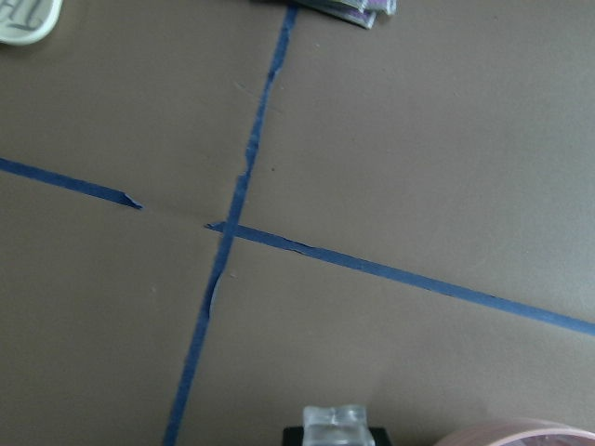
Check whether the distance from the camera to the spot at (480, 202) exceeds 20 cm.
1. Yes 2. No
1

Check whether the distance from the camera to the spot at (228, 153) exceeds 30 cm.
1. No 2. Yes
2

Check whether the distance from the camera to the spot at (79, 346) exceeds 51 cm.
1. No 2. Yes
1

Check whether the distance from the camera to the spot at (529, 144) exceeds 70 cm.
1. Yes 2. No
2

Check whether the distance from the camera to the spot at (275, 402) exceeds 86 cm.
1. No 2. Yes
1

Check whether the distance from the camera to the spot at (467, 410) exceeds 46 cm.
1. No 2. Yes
1

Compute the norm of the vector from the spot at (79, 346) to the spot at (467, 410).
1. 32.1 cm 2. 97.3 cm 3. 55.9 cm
1

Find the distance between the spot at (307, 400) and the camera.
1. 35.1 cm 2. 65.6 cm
1

